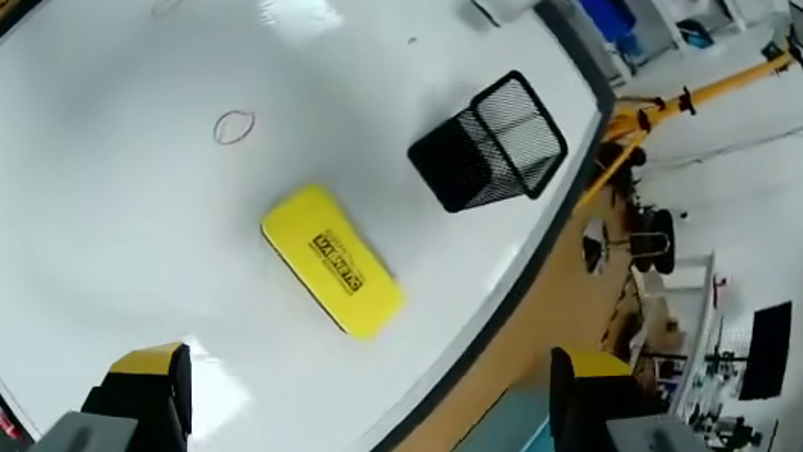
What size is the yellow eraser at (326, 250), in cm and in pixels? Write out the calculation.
Actual span ~ 11.0 cm
Edges: (284, 199), (385, 323)
Span in pixels = sqrt((385 - 284)**2 + (323 - 199)**2) = 160 px
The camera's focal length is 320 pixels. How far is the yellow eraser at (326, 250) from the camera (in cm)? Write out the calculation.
Distance from the camera = focal length * actual span / span in pixels = 320 * 11.0 / 160 = 22.0 cm
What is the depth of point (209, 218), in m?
0.209
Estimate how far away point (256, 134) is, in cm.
23.1
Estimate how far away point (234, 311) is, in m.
0.205
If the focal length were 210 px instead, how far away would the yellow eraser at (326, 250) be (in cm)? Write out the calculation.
Distance from the camera = focal length * actual span / span in pixels = 210 * 11.0 / 160 = 14.4 cm
